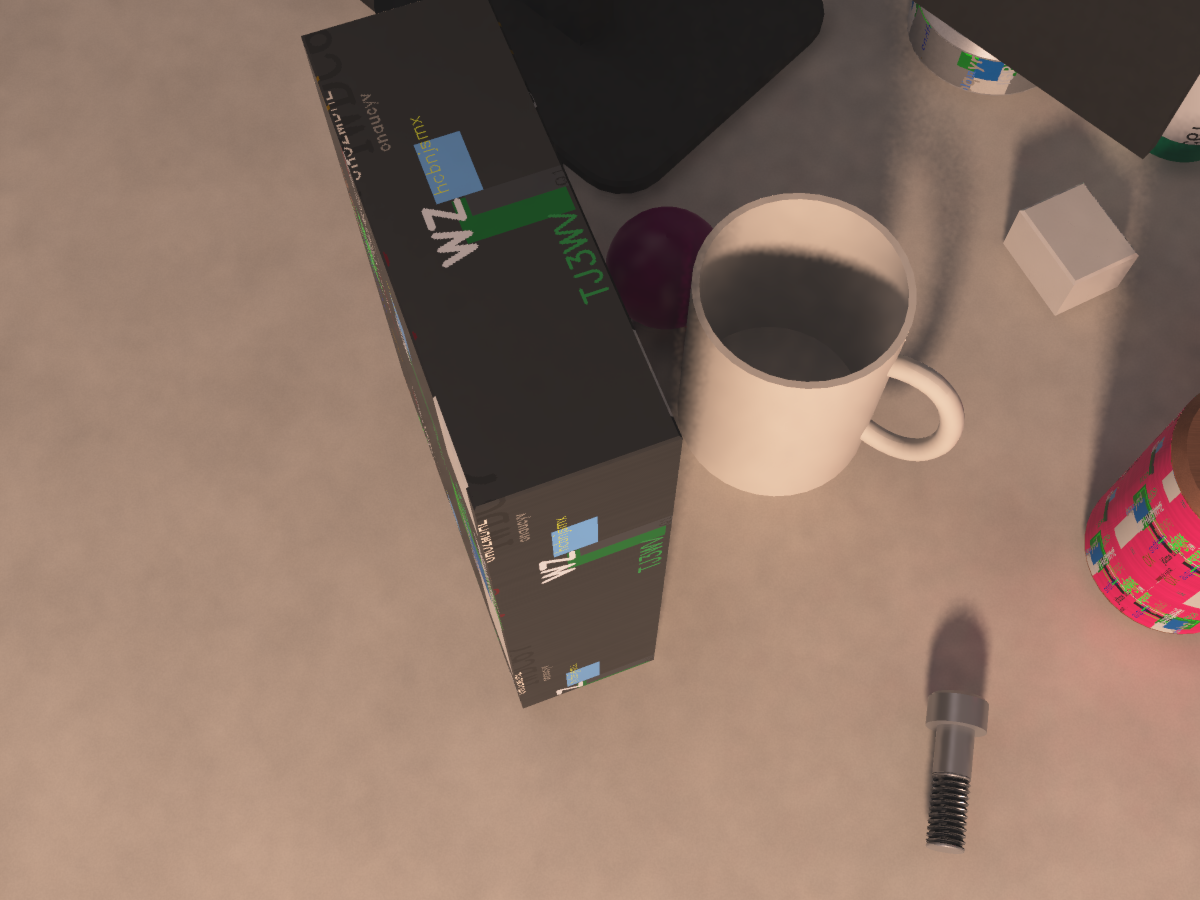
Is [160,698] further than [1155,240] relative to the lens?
No

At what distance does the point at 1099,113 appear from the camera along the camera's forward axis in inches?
20.27

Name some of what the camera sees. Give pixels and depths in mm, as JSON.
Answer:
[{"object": "mug", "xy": [804, 324], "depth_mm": 642}, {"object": "bolt", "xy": [952, 764], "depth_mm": 553}]

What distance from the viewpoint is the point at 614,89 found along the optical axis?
0.70 metres

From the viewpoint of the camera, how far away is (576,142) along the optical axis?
686 mm

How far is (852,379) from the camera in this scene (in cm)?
51.9

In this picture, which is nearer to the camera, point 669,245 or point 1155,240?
point 669,245

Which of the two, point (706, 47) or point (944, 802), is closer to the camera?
point (944, 802)

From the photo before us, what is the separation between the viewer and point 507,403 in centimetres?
37.5

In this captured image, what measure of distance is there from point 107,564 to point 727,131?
1.208 ft

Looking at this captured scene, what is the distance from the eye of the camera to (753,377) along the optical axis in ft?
1.71

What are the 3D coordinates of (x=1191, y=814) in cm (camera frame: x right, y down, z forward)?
(24.5, 15.1, 56.4)

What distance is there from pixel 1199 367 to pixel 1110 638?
0.477 feet

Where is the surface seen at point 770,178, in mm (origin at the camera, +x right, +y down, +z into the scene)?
(86, -137, 689)

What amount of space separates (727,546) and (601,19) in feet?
0.95

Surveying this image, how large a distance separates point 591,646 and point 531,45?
1.113ft

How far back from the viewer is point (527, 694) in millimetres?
563

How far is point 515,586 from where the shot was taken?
0.43m
